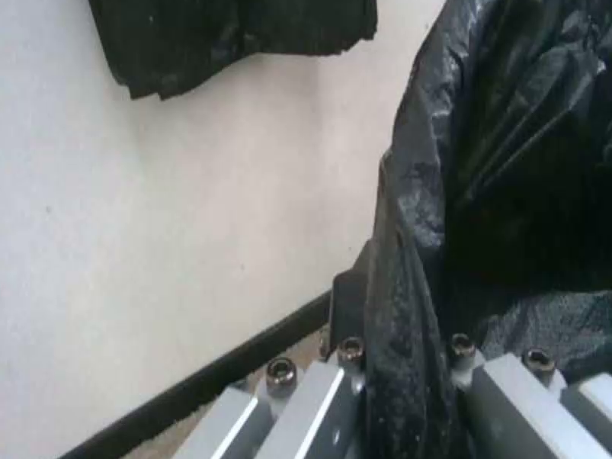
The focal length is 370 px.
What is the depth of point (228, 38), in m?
0.44
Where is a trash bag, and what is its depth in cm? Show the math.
Pixel: (177, 17)
Opposite edges: (97, 26), (376, 26)
Apparent size = 376 − 97 = 279 px
Physical size ≈ 28.4 cm
Depth = focal length × physical size ÷ apparent size = 370 × 28.4 ÷ 279 = 37.7 cm
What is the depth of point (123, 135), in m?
0.44
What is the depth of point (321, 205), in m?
0.64
